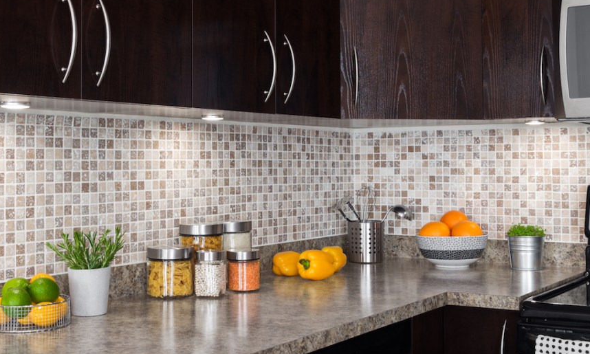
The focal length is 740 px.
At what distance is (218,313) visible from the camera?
202 centimetres

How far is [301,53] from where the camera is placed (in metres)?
2.43

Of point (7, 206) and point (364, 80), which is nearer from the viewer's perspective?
point (7, 206)

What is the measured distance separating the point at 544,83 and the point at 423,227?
0.75 meters

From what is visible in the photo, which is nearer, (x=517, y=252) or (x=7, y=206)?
(x=7, y=206)

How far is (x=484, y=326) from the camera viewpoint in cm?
236

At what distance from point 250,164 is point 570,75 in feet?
3.86

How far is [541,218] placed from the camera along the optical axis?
291cm

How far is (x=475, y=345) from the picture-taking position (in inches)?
93.5

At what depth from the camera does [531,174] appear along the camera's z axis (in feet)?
9.60

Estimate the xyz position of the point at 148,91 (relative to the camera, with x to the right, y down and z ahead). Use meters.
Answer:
(-0.37, -0.22, 1.90)

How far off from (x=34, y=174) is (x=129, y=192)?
1.12 feet

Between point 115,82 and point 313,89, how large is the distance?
0.84m

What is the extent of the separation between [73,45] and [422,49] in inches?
53.5

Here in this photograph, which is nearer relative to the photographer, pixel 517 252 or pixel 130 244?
pixel 130 244

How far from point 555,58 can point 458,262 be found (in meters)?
0.83

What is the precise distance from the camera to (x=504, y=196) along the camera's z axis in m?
2.99

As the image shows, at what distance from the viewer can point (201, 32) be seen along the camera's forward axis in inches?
80.5

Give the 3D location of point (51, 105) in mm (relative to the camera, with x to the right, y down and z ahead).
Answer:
(-614, -180, 1882)

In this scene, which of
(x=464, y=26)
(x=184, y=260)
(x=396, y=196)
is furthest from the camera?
(x=396, y=196)

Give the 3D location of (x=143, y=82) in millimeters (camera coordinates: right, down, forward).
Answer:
(-383, -238, 1884)

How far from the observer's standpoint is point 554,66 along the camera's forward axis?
2.51 meters

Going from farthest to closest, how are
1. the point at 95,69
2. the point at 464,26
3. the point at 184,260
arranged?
the point at 464,26, the point at 184,260, the point at 95,69
